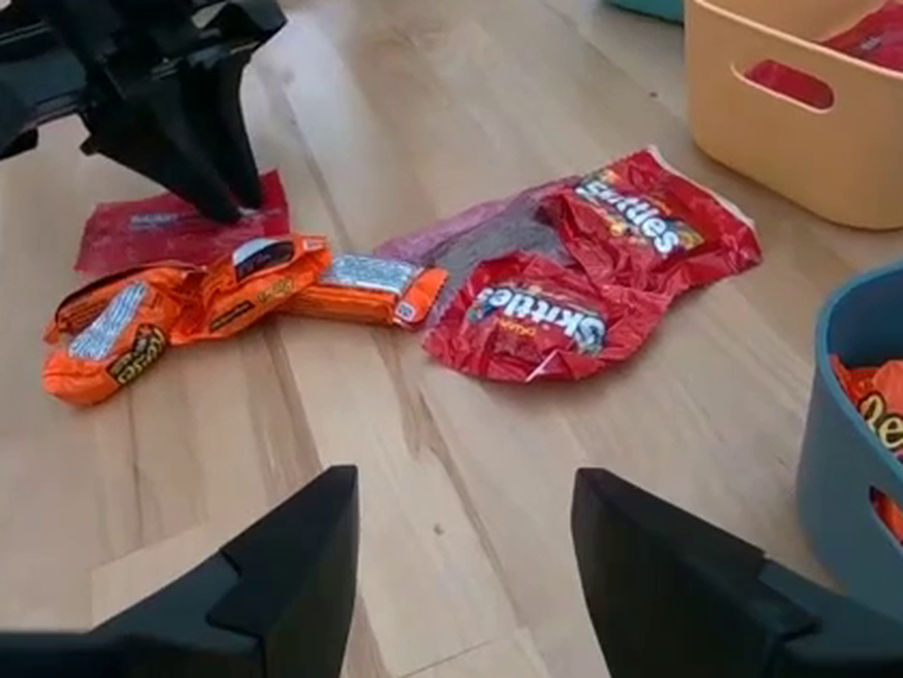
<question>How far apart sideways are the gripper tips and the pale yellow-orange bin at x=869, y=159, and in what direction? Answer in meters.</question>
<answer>0.169 to the right</answer>
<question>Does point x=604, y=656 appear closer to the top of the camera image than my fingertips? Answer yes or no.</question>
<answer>No.</answer>
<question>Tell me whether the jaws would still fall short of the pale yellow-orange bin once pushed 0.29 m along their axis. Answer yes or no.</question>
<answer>No.</answer>
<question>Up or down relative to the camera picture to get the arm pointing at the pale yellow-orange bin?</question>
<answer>up</answer>
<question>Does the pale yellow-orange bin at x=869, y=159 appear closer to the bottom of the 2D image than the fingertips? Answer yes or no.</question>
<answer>No.</answer>
